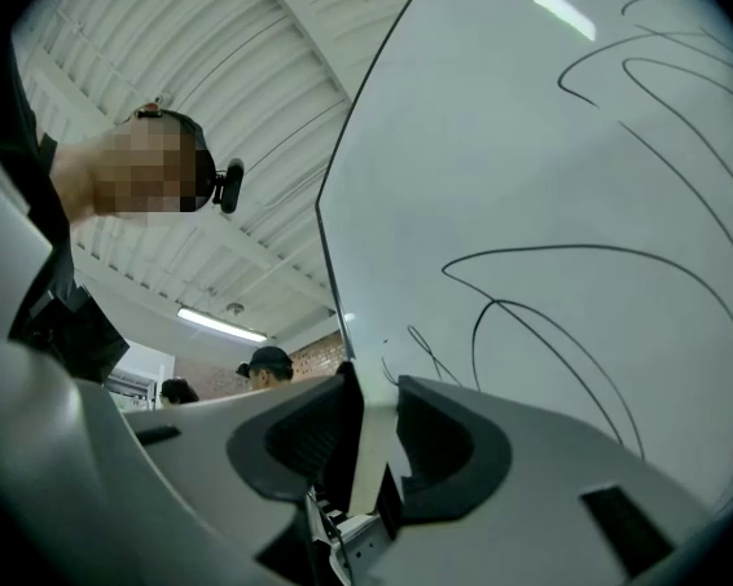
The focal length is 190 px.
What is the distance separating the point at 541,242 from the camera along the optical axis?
80mm

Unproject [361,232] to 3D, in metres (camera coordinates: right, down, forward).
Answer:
(-0.006, -0.083, 0.257)

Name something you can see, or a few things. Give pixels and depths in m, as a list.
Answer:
- board (544, 205): 0.076 m
- eraser (369, 445): 0.096 m

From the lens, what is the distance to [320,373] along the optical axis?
278.6 centimetres

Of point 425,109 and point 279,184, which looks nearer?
point 425,109

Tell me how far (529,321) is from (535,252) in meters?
0.038

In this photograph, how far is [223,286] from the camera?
7.181 feet

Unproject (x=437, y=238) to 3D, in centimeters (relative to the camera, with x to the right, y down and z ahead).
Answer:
(5.6, -4.3, 14.6)

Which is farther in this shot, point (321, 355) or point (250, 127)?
point (321, 355)

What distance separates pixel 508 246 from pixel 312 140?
1737 millimetres

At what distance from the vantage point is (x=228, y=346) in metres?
3.092

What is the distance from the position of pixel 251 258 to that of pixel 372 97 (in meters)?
1.941

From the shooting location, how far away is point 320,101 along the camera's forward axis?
102.7cm

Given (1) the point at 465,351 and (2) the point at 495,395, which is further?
(1) the point at 465,351

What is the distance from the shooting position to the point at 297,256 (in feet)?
7.288

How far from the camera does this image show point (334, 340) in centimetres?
293.3

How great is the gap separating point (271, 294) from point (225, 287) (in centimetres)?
61.0

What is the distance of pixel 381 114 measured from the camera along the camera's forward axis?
22.1cm
